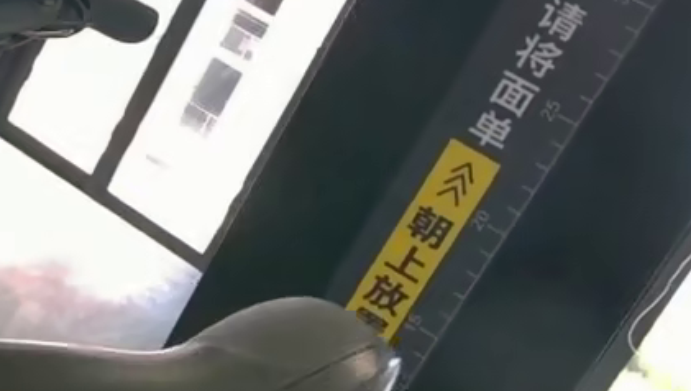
depth of the spot at 429,86
(Unit: metres) Number only.
0.194
depth of the label seen at 481,179
(Unit: metres) Number only.
0.191
depth of the spot at 350,69
(Unit: metres) Number only.
0.200
depth of the spot at 493,25
(Unit: metres) Number only.
0.188
depth of the spot at 593,204
(Unit: metres) Number only.
0.184
depth of the spot at 563,335
(Unit: metres) Number only.
0.188
distance from camera to the spot at 596,289 (metres)? Number only.
0.185
distance from camera to the spot at 493,299 (metres)? Number only.
0.191
